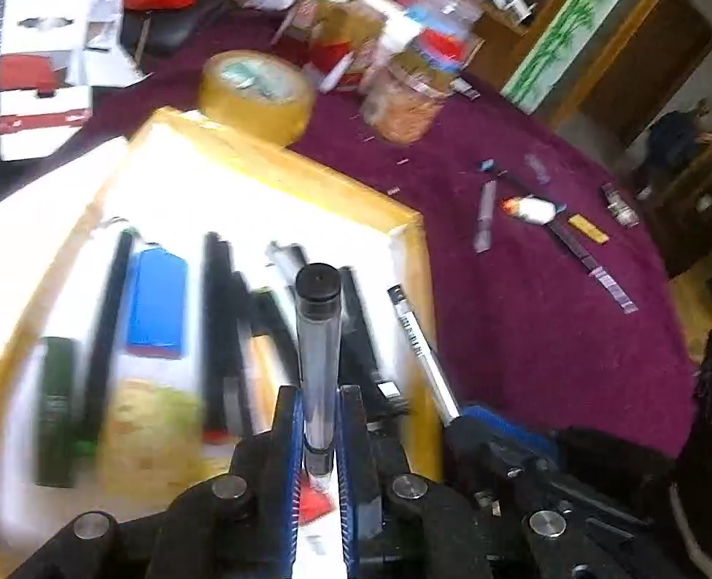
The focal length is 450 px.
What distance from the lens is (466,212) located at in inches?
19.04

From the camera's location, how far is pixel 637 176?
3.062 meters

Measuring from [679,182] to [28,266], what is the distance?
3.729 metres

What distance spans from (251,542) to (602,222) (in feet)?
2.592

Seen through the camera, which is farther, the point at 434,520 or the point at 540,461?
the point at 540,461

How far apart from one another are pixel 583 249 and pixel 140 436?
59.2 centimetres

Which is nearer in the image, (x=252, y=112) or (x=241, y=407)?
(x=241, y=407)

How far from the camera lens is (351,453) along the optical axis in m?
0.087

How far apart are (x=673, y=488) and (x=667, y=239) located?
134.59 inches

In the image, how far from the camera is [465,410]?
20.2cm

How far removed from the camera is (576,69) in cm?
126.2

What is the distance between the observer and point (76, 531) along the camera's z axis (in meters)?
0.058

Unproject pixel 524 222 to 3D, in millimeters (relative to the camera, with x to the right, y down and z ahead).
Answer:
(214, -84, 539)

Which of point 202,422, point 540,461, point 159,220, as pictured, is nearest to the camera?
point 540,461

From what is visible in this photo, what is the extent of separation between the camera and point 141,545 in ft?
0.209

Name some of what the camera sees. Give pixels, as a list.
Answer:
- clear pen (316, 357)

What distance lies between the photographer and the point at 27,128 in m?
0.531

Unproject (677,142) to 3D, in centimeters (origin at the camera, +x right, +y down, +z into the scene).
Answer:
(240.0, -105.4, 257.1)
